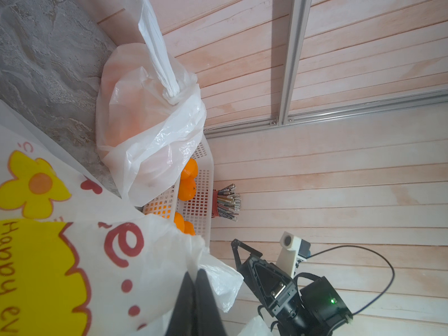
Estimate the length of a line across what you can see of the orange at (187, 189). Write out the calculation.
Real size ≈ 6.2 cm
Edge pixels: (187, 179), (187, 200)
Size in pixels = 200 − 179 = 21 px
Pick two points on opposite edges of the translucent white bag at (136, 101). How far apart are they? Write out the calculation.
Real size ≈ 19.8 cm
Edge pixels: (99, 93), (205, 116)
Size in pixels = √((205 − 99)² + (116 − 93)²) = 108 px
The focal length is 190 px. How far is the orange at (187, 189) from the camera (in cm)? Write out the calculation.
Depth = focal length × real size / size in pixels = 190 × 6.2 / 21 = 56.1 cm
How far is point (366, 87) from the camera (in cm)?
60.0
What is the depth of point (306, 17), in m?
0.355
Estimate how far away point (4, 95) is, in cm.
21.8
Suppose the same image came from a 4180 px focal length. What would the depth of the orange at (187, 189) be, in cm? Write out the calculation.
Depth = focal length × real size / size in pixels = 4180 × 6.2 / 21 = 1234.1 cm
